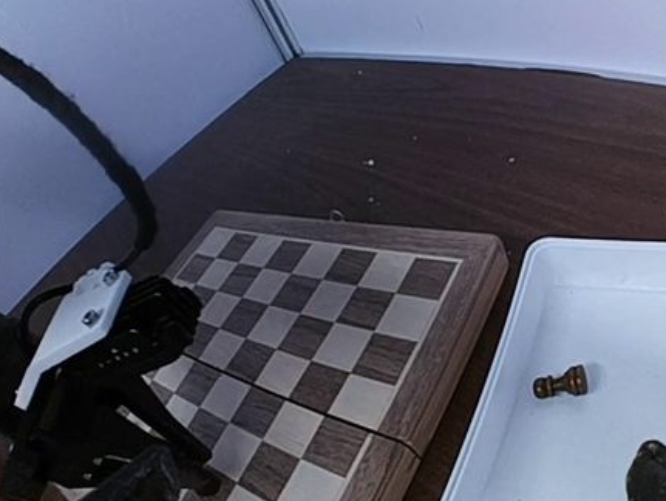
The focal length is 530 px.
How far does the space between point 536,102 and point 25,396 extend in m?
0.445

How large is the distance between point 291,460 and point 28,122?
59.8 cm

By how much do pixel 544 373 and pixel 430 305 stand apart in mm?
79

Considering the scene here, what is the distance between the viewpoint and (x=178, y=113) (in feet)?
2.536

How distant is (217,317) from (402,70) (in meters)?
0.379

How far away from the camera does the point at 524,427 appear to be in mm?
248

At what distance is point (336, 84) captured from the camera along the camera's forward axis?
651 mm

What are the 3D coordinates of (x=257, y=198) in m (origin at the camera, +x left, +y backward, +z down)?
(0.077, -0.531, -0.052)

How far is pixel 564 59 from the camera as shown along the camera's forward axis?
18.56 inches

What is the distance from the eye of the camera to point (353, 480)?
249 millimetres

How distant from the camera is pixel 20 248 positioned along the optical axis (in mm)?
655

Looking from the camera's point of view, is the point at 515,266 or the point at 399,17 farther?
the point at 399,17

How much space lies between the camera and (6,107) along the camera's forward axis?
59.9 centimetres

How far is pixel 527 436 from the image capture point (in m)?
0.244

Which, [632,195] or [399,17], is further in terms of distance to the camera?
[399,17]

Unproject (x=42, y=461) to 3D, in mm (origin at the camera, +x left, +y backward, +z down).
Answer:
(128, -194, 93)
